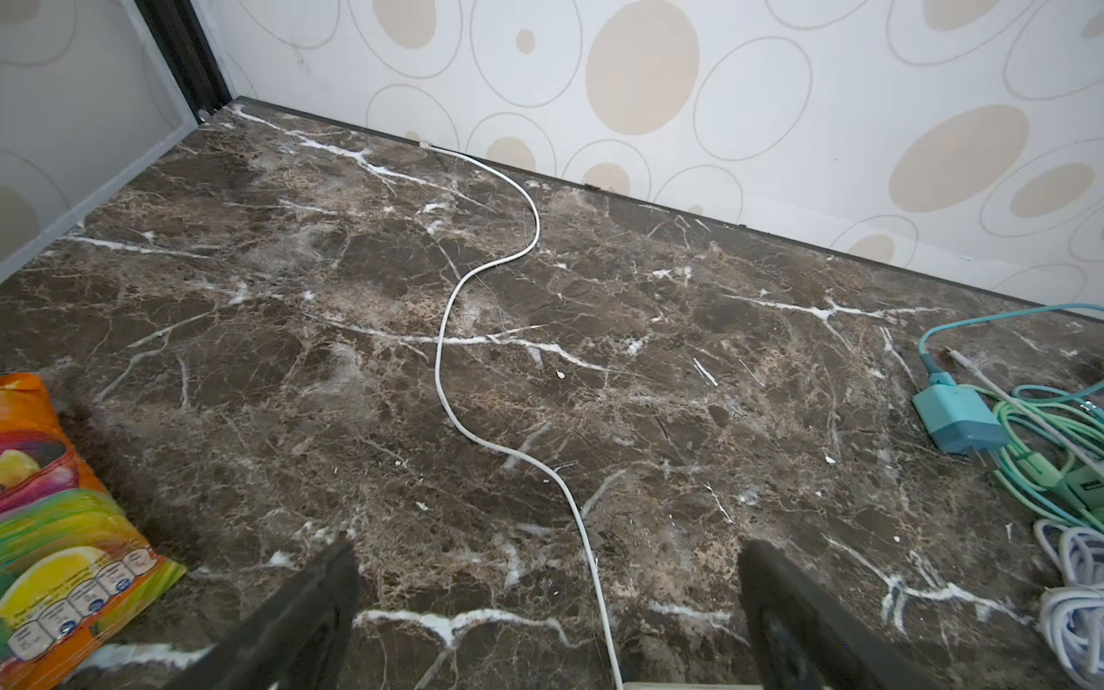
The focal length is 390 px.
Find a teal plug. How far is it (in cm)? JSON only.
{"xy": [963, 427], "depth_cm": 29.5}
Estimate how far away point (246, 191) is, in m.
0.32
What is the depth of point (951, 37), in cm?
32.3
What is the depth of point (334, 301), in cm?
27.9
